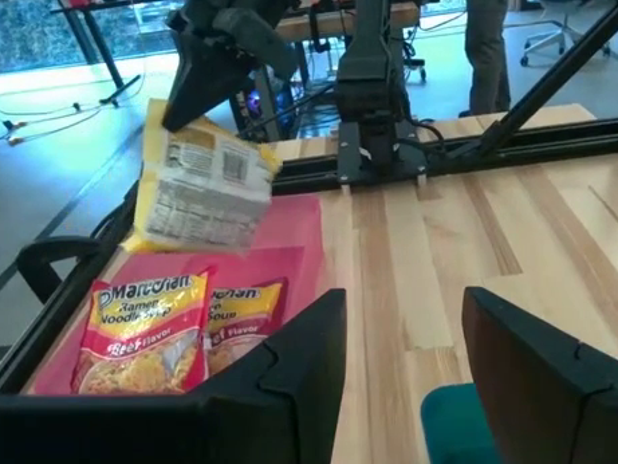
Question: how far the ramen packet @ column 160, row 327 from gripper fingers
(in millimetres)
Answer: Something like 289 millimetres.

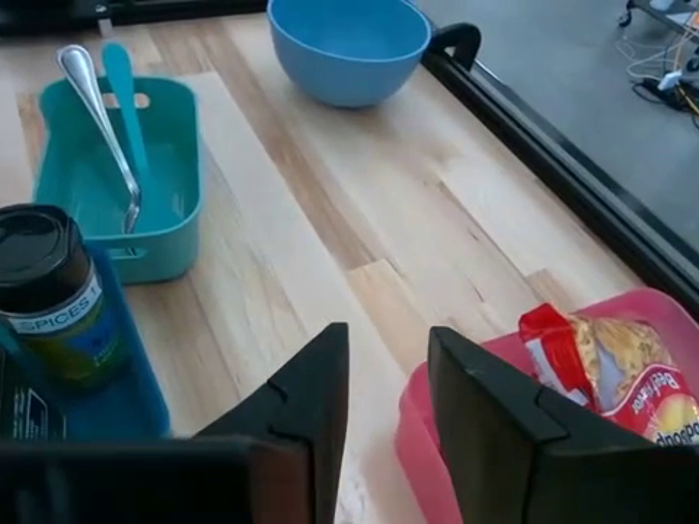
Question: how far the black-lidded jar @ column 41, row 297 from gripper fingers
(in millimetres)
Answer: Something like 158 millimetres.

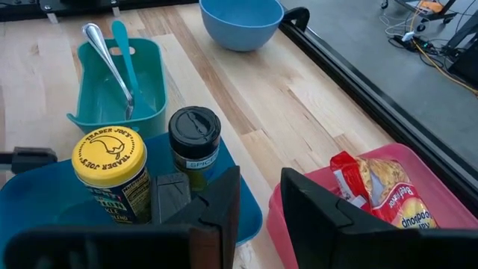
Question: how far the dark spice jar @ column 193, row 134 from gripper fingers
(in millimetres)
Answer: Something like 104 millimetres.

